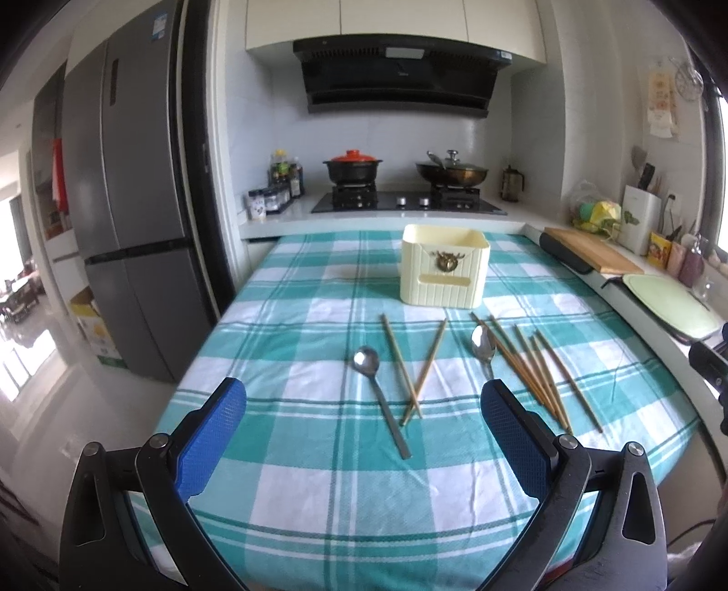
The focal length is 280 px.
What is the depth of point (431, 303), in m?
0.53
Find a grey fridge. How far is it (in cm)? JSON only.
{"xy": [142, 212], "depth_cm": 79.5}
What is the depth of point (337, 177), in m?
1.06
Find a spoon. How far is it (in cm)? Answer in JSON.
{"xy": [365, 360], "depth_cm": 38.3}
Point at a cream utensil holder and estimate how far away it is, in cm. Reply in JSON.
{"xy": [443, 261], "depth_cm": 47.4}
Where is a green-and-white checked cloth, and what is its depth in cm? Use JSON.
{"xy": [312, 499], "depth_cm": 22.5}
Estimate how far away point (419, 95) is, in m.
1.04
